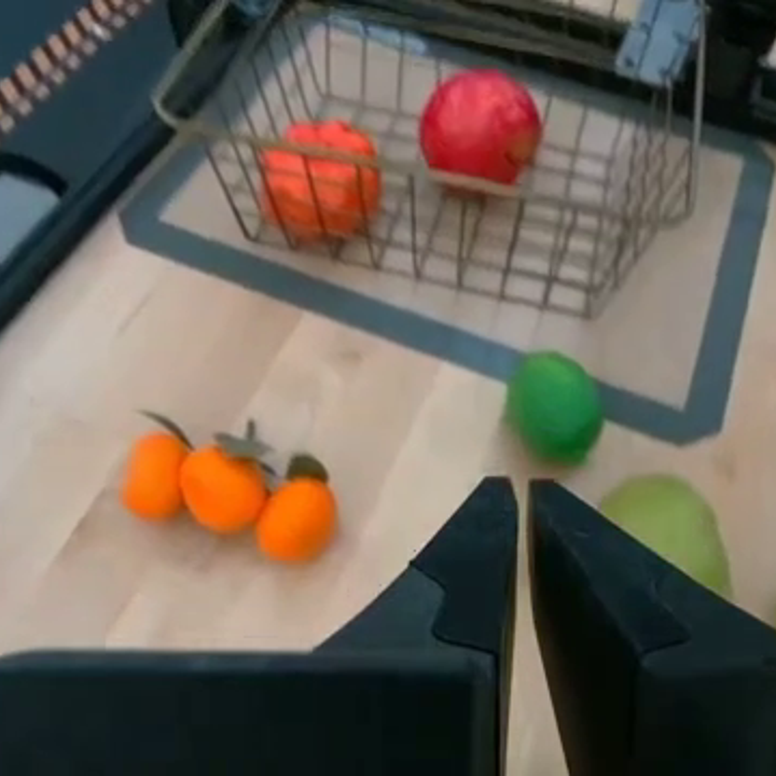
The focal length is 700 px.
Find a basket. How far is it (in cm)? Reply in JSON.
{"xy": [539, 240], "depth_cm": 48.6}
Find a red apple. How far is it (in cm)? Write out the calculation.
Position in the image: (481, 119)
Edge pixels: (422, 110), (540, 136)
Apparent size = √((540 − 422)² + (136 − 110)²) = 121 px
True size ≈ 8.1 cm
Depth = focal length × true size / apparent size = 700 × 8.1 / 121 = 46.9 cm
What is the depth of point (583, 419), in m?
0.376
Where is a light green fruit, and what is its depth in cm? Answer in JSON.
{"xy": [654, 505], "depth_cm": 32.4}
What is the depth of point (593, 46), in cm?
58.4
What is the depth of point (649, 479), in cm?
34.5
